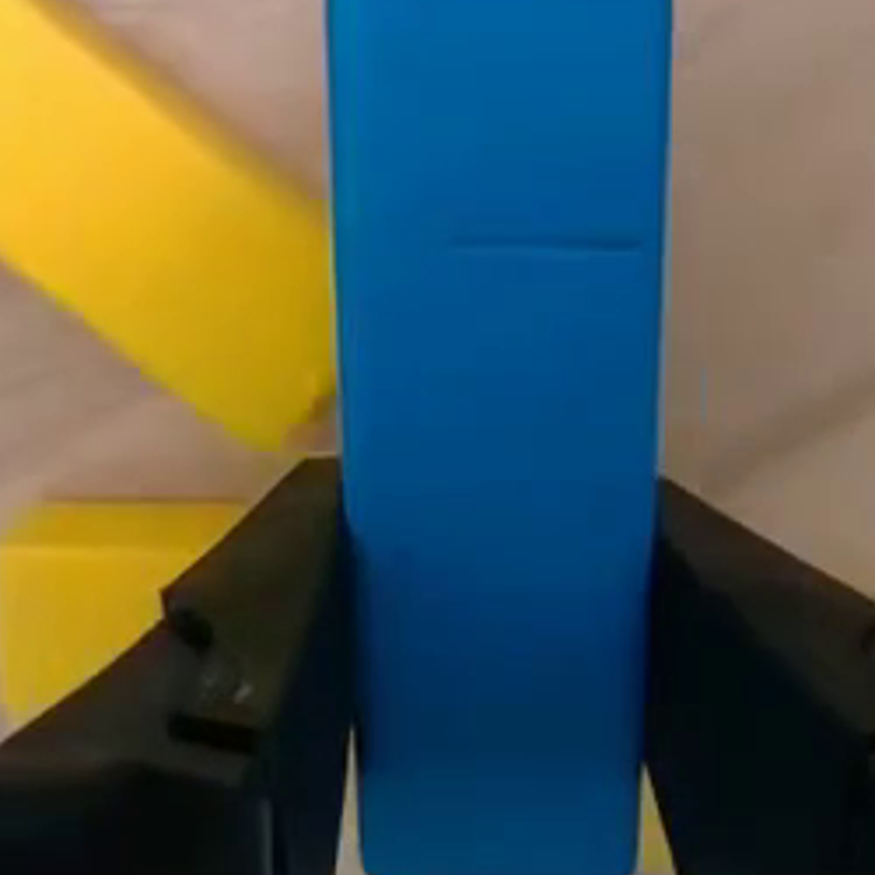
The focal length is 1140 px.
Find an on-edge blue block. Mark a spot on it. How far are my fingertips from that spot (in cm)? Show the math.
Where the fingertips would meet: pixel (479, 534), depth ≈ 11.0 cm
On-edge blue block: pixel (498, 57), depth ≈ 8.2 cm
Forward = object depth - fingertip depth = 8.2 - 11.0 = -2.8 cm
Right of the fingertips ≈ -0.1 cm
Down from the fingertips ≈ -3.9 cm
Straight-line distance = √(forward² + right² + down²) = √((-2.8)² + (-0.1)² + (-3.9)²) = 4.8 cm
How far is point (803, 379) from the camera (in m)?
0.139
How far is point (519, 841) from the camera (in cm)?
9.6
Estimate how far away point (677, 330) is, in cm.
13.8
